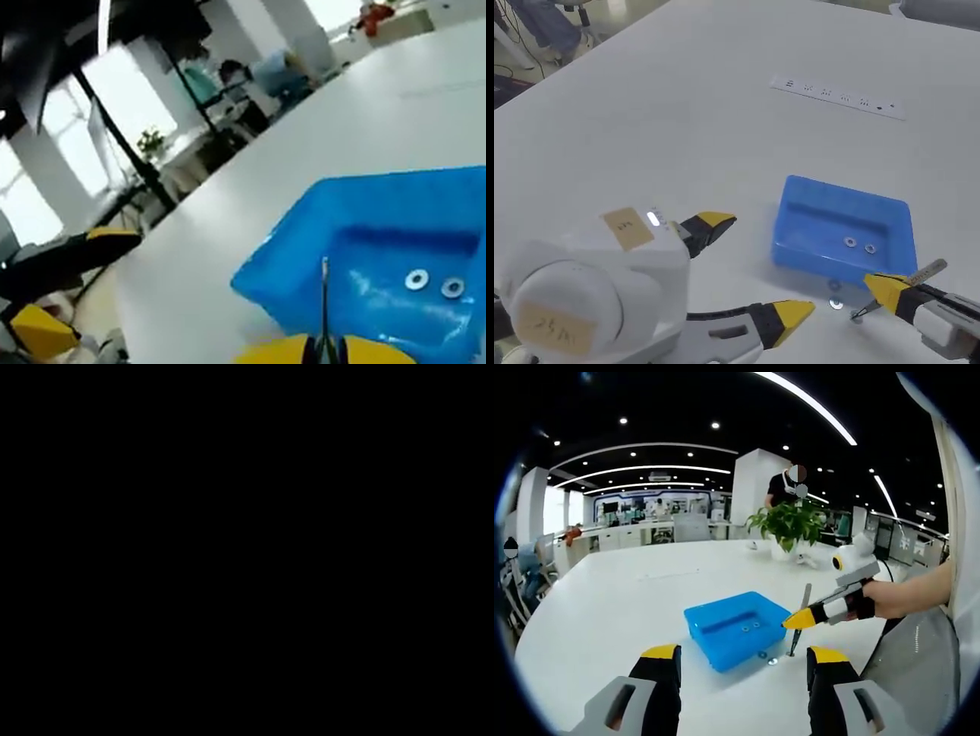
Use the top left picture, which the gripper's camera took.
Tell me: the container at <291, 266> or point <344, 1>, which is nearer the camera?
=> the container at <291, 266>
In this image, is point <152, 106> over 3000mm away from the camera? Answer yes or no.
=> yes
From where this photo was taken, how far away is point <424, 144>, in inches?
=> around 12.0in
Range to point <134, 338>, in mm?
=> around 359mm
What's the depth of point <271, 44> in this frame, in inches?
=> around 150.4in
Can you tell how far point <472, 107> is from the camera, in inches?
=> around 11.8in
